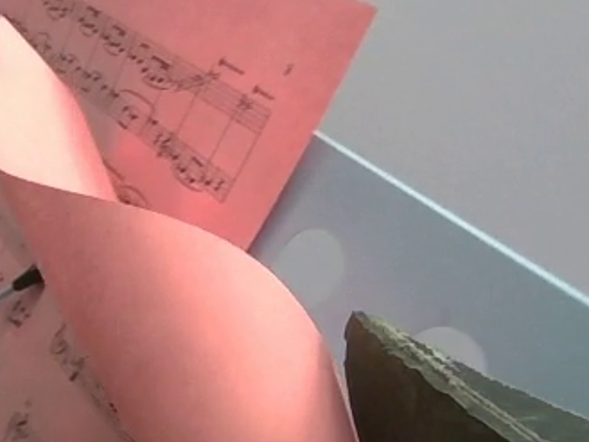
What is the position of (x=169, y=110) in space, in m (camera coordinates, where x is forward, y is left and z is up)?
(0.240, 0.039, 0.034)

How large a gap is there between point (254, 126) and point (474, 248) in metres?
0.07

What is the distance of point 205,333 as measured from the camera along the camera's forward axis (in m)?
0.14

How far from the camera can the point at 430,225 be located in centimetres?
18.6

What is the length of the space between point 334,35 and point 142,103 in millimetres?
73

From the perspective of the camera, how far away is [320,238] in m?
0.20

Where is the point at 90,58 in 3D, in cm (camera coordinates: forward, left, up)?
(26.8, 7.2, 5.8)

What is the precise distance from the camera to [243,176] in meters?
0.22

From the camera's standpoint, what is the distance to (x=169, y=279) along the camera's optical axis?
5.52 inches

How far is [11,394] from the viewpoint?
0.26m

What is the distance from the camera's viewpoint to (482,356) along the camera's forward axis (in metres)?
0.17

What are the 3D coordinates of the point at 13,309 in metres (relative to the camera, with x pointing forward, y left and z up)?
(0.267, 0.101, -0.032)

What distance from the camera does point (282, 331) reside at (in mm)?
143

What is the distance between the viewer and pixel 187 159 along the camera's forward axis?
232 mm

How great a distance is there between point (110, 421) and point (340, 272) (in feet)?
0.29

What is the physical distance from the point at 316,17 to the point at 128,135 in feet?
0.25

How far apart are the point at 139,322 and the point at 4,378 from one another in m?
0.15

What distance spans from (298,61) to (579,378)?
0.337 feet
